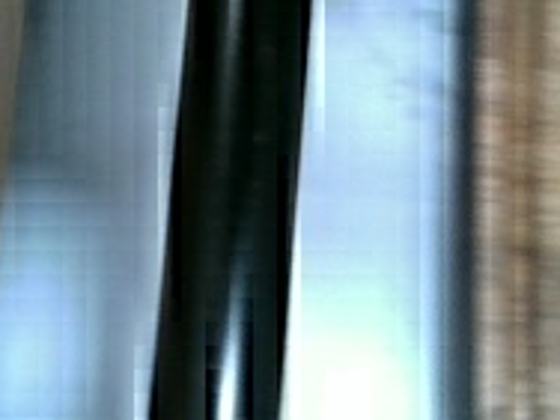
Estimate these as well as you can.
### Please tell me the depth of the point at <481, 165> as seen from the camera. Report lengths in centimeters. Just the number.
23.3

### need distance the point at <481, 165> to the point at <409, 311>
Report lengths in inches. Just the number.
1.6

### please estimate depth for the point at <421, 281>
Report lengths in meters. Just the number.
0.237

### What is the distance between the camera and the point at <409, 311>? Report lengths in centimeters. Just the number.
23.6

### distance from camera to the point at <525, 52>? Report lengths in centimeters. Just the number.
23.7

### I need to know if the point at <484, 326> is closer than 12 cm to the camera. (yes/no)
no

